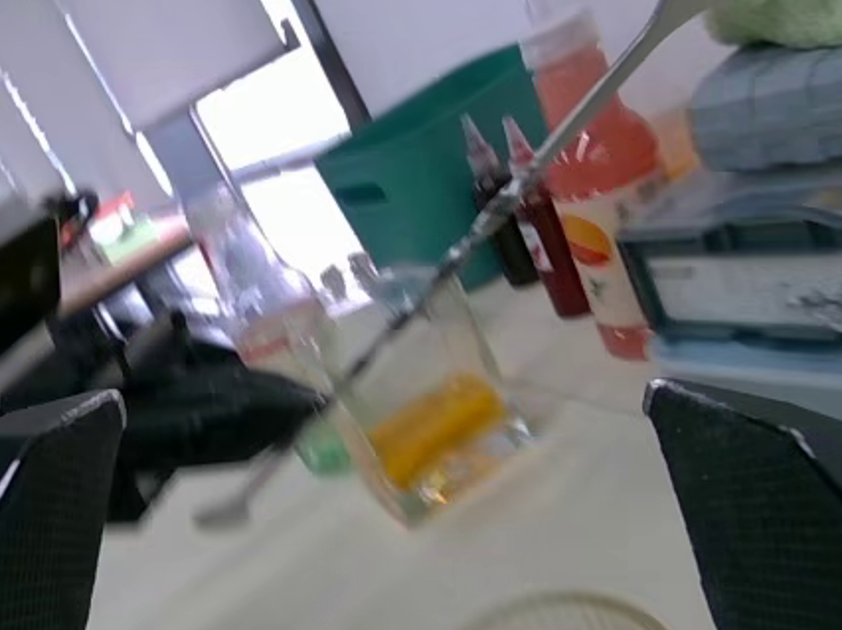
Q1. Can you measure the liquid at (463, 409) to the juice bottle at (603, 178) in m?
A1. 0.147 metres

Q2. What width must the gripper clear to close on the liquid at (463, 409) in m?
A2. 0.034 metres

Q3. What's the z-distance of the small white cap from the camera in m?
A3. 0.397 metres

